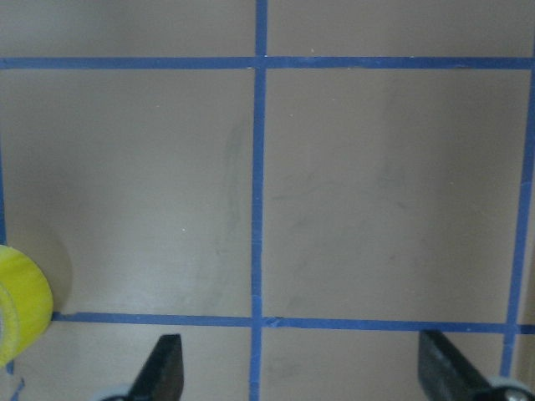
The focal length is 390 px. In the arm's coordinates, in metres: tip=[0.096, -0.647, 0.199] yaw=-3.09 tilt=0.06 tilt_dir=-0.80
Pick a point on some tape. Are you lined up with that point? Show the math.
Tape: pixel (25, 290)
Where the gripper would land: (291, 248)
Error right in the picture: about -0.236 m
Error up in the picture: about -0.029 m
Picture right, in the arm's axes = (cos(yaw), sin(yaw)) = (cos(-3.09), sin(-3.09)) = (-0.999, -0.052)
Picture up, in the arm's axes = (-sin(yaw), cos(yaw)) = (0.052, -0.999)
Move = error right * picture right + error up * picture up = -0.236 * (-0.999, -0.052) + (-0.029) * (0.052, -0.999) = (0.234, 0.041) m
Target = tip + move = (0.096, -0.647) + (0.234, 0.041) = (0.330, -0.606) m
Length of the move = sqrt(0.234^2 + 0.041^2) = 0.238 m
Lined up (within 0.02 m)? 0.238 >= 0.02, so no
